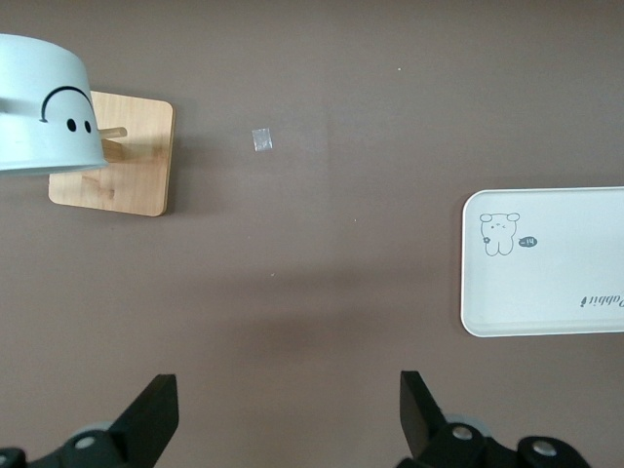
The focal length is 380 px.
EE-frame delta to the small pale scrap at pixel (263, 143): 2.5 inches to the left; 6.4 inches up; 15.2 inches forward
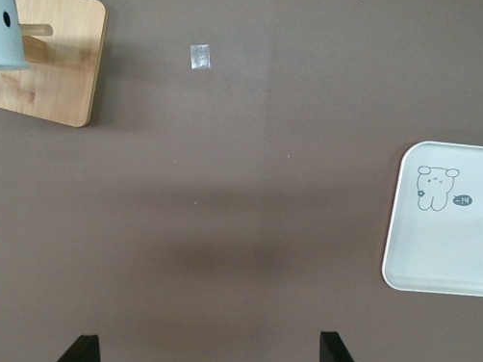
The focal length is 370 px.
EE-frame delta to the small pale scrap at pixel (199, 52): 1.5 inches to the left; 8.9 inches up; 13.3 inches forward
